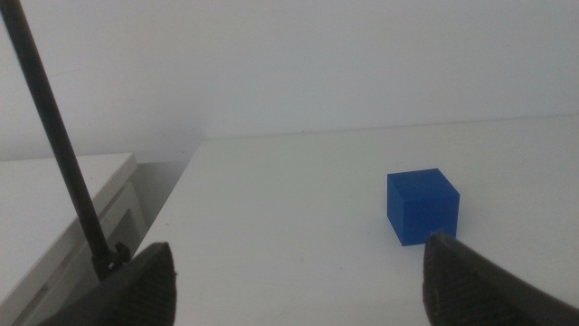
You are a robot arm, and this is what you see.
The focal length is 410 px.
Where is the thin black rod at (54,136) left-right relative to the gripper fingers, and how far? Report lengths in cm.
24.5 to the left

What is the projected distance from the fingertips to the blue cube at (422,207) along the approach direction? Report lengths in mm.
227

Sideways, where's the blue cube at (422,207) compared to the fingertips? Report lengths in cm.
11.5 to the right

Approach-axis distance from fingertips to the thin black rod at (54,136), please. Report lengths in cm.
30.5

